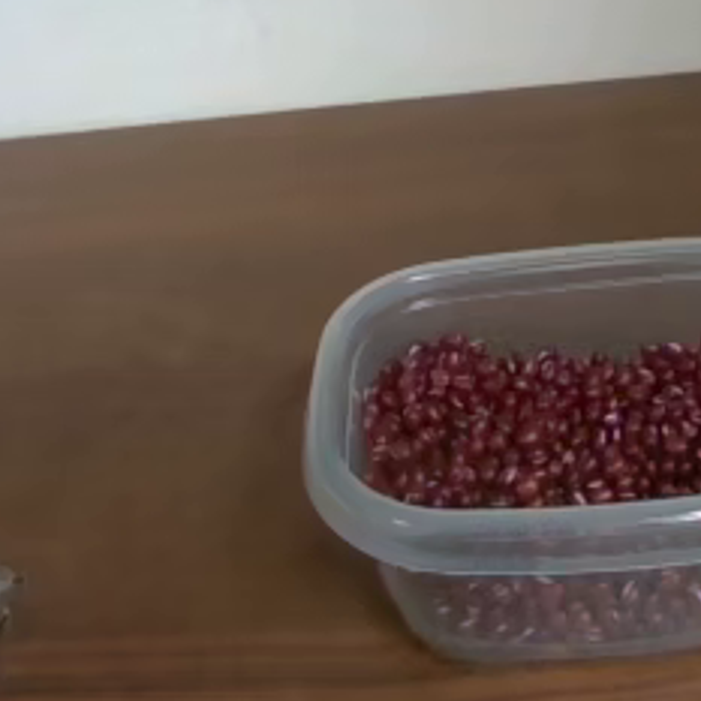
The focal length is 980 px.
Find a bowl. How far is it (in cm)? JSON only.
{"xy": [524, 585], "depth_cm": 24.7}
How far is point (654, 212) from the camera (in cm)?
48.4
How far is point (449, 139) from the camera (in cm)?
57.5
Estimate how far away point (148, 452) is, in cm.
36.2
